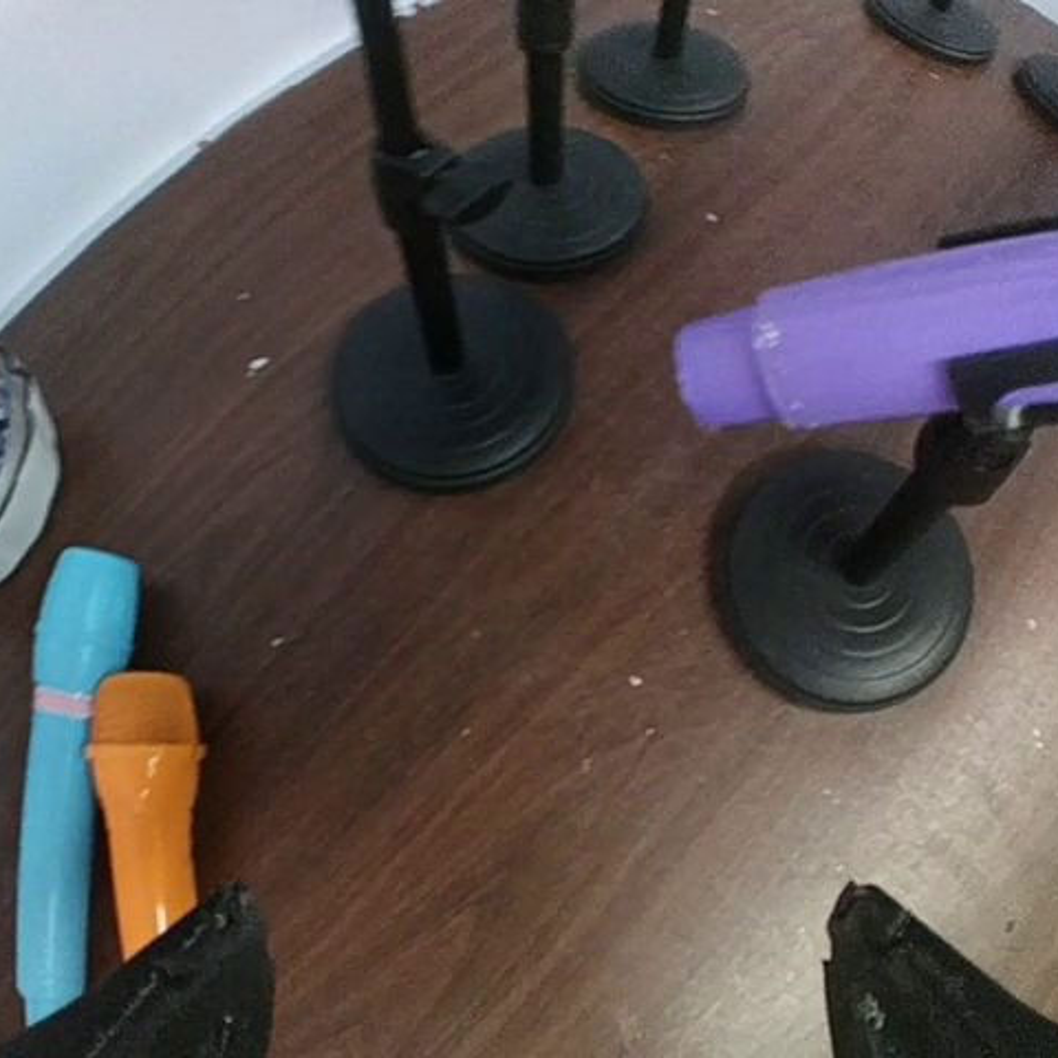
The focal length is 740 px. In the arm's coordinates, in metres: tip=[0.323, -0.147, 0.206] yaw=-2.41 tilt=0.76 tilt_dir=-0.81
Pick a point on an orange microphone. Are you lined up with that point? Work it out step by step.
Orange microphone: pixel (148, 805)
Spot straight below the gripper: (565, 852)
Offset right in the picture ~ -0.158 m
Offset up in the picture ~ 0.009 m
Picture right, in the arm's axes = (cos(yaw), sin(yaw)) = (cos(-2.41), sin(-2.41)) = (-0.744, -0.668)
Picture up, in the arm's axes = (-sin(yaw), cos(yaw)) = (0.668, -0.744)
Move = offset right * picture right + offset up * picture up = -0.158 * (-0.744, -0.668) + 0.009 * (0.668, -0.744) = (0.124, 0.099) m
Goal = tip + move = (0.323, -0.147) + (0.124, 0.099) = (0.447, -0.048) m
Length of the move = sqrt(0.124**2 + 0.099**2) = 0.159 m
Lined up (within 0.02 m)? 0.159 >= 0.02, so no
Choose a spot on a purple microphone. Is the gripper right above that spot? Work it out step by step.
Purple microphone: pixel (942, 331)
Spot straight below the gripper: (565, 852)
Offset right in the picture ~ 0.069 m
Offset up in the picture ~ 0.094 m
Picture right, in the arm's axes = (cos(yaw), sin(yaw)) = (cos(-2.41), sin(-2.41)) = (-0.744, -0.668)
Picture up, in the arm's axes = (-sin(yaw), cos(yaw)) = (0.668, -0.744)
Move = offset right * picture right + offset up * picture up = 0.069 * (-0.744, -0.668) + 0.094 * (0.668, -0.744) = (0.011, -0.116) m
Goal = tip + move = (0.323, -0.147) + (0.011, -0.116) = (0.334, -0.263) m
Length of the move = sqrt(0.011**2 + (-0.116)**2) = 0.117 m
Lined up (within 0.02 m)? 0.117 >= 0.02, so no
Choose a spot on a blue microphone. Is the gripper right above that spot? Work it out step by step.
Blue microphone: pixel (65, 772)
Spot straight below the gripper: (565, 852)
Offset right in the picture ~ -0.205 m
Offset up in the picture ~ 0.017 m
Picture right, in the arm's axes = (cos(yaw), sin(yaw)) = (cos(-2.41), sin(-2.41)) = (-0.744, -0.668)
Picture up, in the arm's axes = (-sin(yaw), cos(yaw)) = (0.668, -0.744)
Move = offset right * picture right + offset up * picture up = -0.205 * (-0.744, -0.668) + 0.017 * (0.668, -0.744) = (0.164, 0.124) m
Goal = tip + move = (0.323, -0.147) + (0.164, 0.124) = (0.487, -0.023) m
Length of the move = sqrt(0.164**2 + 0.124**2) = 0.206 m
Lined up (within 0.02 m)? 0.206 >= 0.02, so no
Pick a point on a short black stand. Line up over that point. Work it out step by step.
Short black stand: pixel (847, 578)
Spot straight below the gripper: (565, 852)
Offset right in the picture ~ 0.118 m
Offset up in the picture ~ 0.105 m
Picture right, in the arm's axes = (cos(yaw), sin(yaw)) = (cos(-2.41), sin(-2.41)) = (-0.744, -0.668)
Picture up, in the arm's axes = (-sin(yaw), cos(yaw)) = (0.668, -0.744)
Move = offset right * picture right + offset up * picture up = 0.118 * (-0.744, -0.668) + 0.105 * (0.668, -0.744) = (-0.018, -0.157) m
Goal = tip + move = (0.323, -0.147) + (-0.018, -0.157) = (0.305, -0.304) m
Length of the move = sqrt((-0.018)**2 + (-0.157)**2) = 0.158 m
Already lined up (within 0.02 m)? 0.158 >= 0.02, so no
